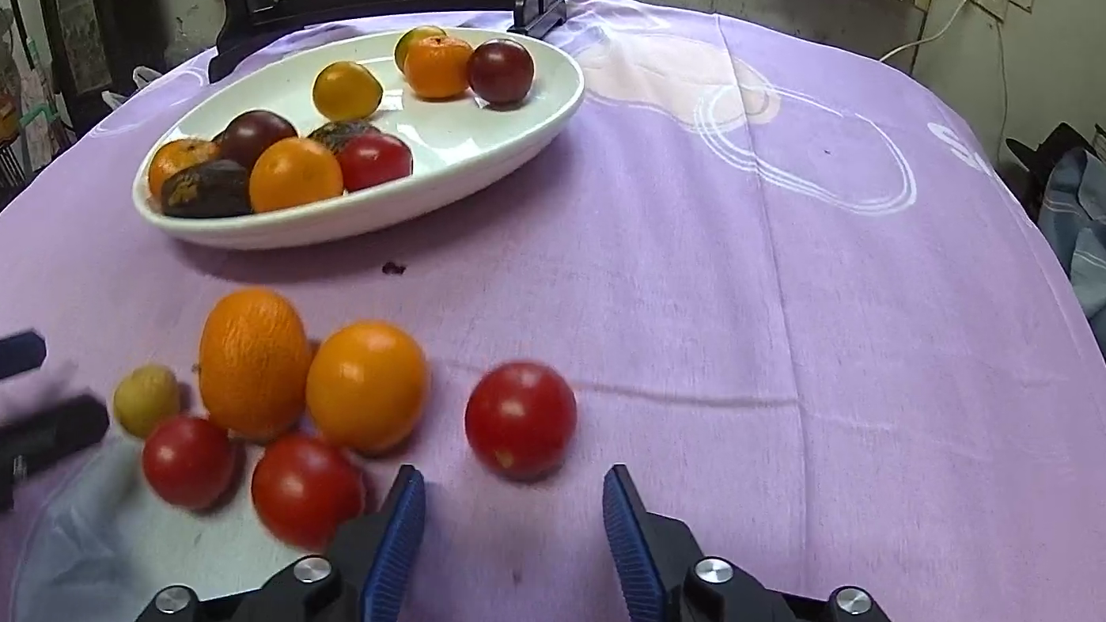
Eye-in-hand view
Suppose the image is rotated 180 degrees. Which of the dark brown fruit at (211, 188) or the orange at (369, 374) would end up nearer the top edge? The orange
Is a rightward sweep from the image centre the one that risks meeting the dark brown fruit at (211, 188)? No
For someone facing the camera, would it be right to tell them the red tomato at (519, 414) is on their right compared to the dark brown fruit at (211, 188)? No
